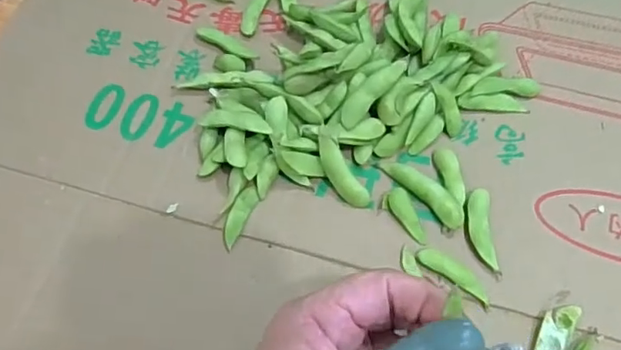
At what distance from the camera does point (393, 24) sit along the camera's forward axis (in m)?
0.34

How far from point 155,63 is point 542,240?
0.868 ft

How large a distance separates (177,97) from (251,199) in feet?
0.29

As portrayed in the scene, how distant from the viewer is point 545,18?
0.37m

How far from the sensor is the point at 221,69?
1.134 feet

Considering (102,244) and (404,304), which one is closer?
(404,304)

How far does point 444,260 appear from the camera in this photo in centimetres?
28.6

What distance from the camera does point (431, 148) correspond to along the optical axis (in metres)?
0.32

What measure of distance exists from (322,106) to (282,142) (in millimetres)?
39

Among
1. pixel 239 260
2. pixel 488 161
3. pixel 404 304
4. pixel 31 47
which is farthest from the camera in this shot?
pixel 31 47

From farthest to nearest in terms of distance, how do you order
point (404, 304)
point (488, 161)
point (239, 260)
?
point (488, 161), point (239, 260), point (404, 304)

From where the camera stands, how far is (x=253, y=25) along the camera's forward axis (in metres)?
0.36

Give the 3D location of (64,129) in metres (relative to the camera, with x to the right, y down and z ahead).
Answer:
(-0.153, -0.028, 0.325)

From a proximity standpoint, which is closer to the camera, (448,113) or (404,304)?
(404,304)

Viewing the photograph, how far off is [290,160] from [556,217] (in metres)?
0.16

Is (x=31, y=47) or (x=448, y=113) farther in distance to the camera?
(x=31, y=47)

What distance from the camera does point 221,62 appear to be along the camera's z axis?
34.6cm

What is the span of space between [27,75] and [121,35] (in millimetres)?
66

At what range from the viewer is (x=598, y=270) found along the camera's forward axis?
28.9 centimetres

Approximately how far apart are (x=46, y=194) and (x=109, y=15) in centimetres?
13.6

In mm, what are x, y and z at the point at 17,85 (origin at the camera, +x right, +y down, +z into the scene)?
(-190, -58, 340)

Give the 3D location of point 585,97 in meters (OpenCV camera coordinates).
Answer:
(0.180, -0.051, 0.342)

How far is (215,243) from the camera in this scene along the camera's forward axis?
29.5 cm
